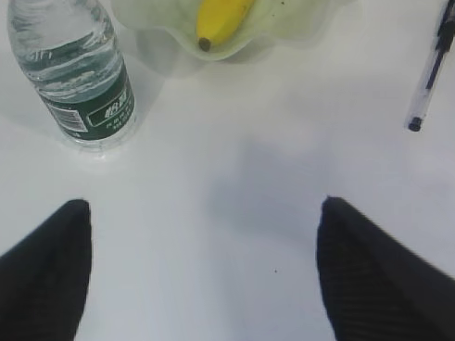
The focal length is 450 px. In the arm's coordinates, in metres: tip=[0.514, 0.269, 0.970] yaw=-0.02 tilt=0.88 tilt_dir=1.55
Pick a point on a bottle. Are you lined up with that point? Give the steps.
Bottle: at (69, 61)
Going straight down, the gripper lands at: (199, 311)
Offset right in the image ≈ -0.072 m
Offset up in the image ≈ 0.116 m
Image right, in the arm's axes = (cos(yaw), sin(yaw)) = (cos(-0.02), sin(-0.02)) = (1.000, -0.020)
Image up, in the arm's axes = (-sin(yaw), cos(yaw)) = (0.020, 1.000)
Move = offset right * image right + offset up * image up = -0.072 * (1.000, -0.020) + 0.116 * (0.020, 1.000) = (-0.070, 0.117) m
Target = tip + move = (0.514, 0.269) + (-0.070, 0.117) = (0.444, 0.386) m
Distance to move = sqrt((-0.070)^2 + 0.117^2) = 0.136 m
Lined up (within 0.02 m)? 0.136 >= 0.02, so no
